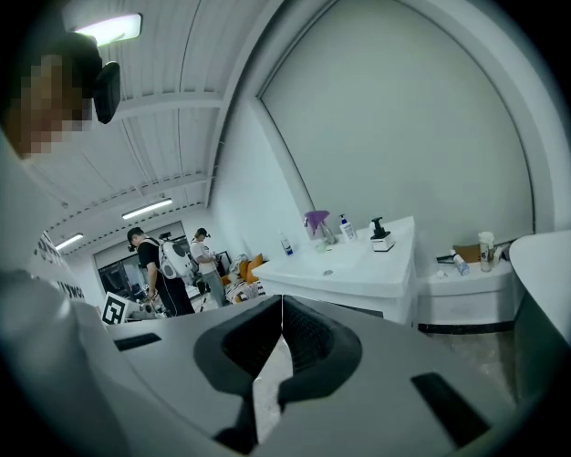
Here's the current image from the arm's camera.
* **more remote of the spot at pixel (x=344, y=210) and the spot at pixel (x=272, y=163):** The spot at pixel (x=272, y=163)
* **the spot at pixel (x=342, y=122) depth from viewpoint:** 30.0 in
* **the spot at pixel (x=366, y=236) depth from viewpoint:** 27.8 in
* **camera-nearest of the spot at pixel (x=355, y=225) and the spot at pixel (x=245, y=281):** The spot at pixel (x=355, y=225)
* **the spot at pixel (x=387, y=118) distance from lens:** 22.0 in
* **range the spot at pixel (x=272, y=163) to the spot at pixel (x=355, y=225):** 35.1 in
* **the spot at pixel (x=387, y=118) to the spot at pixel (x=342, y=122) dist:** 11.7 in
